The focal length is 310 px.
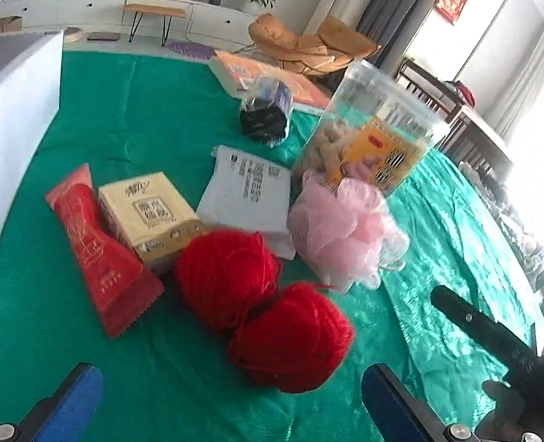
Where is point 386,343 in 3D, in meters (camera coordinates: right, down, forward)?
(0.106, 0.104, 0.247)

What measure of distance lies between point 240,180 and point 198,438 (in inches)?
8.35

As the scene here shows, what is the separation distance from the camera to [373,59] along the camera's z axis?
234.5 centimetres

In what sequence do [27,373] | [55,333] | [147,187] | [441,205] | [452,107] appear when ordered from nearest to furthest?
[27,373]
[55,333]
[147,187]
[441,205]
[452,107]

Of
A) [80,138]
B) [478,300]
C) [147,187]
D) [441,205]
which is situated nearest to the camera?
[147,187]

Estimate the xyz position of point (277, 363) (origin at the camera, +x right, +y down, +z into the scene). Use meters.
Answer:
(0.004, 0.078, 0.157)

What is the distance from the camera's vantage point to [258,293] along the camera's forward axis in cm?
16.8

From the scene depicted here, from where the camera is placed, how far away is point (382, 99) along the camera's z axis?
0.804 feet

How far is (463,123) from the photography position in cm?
277.9

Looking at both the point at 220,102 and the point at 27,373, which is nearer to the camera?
the point at 27,373

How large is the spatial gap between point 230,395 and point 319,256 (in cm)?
12.1

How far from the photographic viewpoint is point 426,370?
9.69 inches

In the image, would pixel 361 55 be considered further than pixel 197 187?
Yes

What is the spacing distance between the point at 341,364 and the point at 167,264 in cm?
14.9

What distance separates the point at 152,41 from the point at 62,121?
96.51 inches

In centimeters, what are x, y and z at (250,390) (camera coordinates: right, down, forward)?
(-1.1, 10.5, 16.9)

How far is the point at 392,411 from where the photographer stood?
0.081 m

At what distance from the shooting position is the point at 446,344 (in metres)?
0.284

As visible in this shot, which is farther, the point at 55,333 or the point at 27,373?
the point at 55,333

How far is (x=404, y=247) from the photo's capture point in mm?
246

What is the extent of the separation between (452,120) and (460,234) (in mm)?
1870

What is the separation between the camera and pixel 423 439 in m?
0.061

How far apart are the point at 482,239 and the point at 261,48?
1.850 metres
